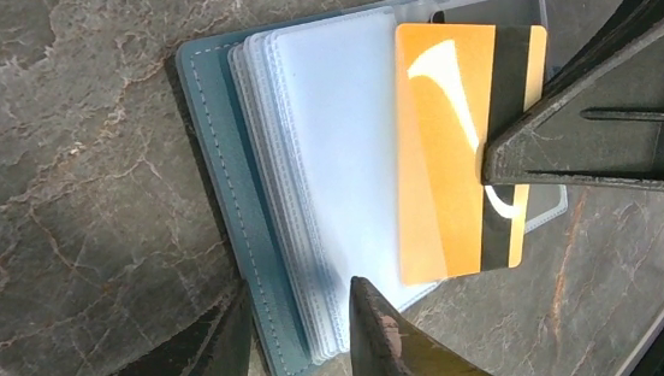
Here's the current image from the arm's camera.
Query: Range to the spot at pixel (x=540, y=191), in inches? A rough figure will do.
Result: 9 in
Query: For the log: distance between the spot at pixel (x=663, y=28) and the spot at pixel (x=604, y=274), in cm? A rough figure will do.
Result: 16 cm
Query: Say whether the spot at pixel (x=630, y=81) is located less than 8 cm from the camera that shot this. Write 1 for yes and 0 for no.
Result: 0
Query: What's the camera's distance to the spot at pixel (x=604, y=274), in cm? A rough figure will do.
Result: 29 cm
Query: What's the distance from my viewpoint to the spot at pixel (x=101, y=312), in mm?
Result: 126 mm
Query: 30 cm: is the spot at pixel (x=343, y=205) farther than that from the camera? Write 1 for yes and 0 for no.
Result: 0
